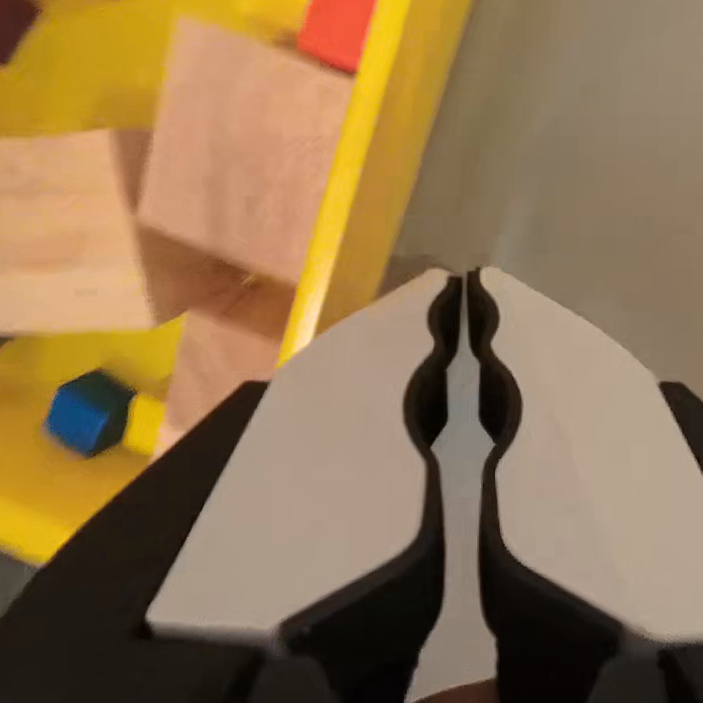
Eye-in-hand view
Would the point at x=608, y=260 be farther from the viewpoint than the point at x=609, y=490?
yes
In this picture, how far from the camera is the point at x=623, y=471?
7.6 centimetres
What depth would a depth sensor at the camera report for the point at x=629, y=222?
18.1 centimetres
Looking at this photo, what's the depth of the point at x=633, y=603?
6.3 centimetres
